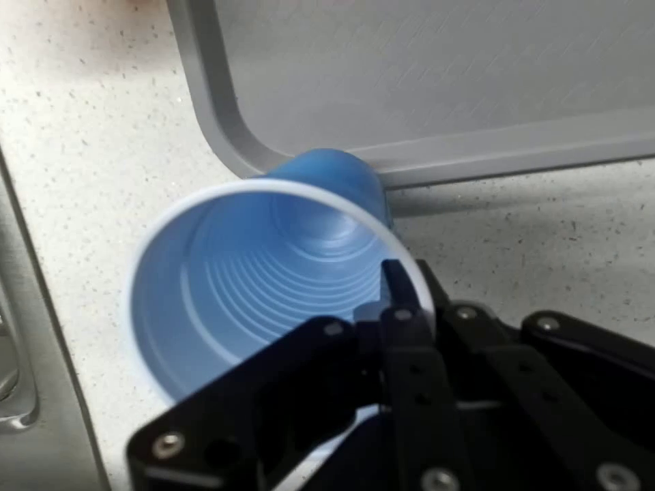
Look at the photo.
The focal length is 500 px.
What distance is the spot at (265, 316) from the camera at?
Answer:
Around 0.209 metres.
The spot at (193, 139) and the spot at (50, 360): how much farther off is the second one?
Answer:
Around 0.082 metres.
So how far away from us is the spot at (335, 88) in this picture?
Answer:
Around 0.271 metres.
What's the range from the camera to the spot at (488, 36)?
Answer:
Around 0.252 metres.
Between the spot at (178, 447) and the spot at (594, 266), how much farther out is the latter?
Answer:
Around 0.212 metres.
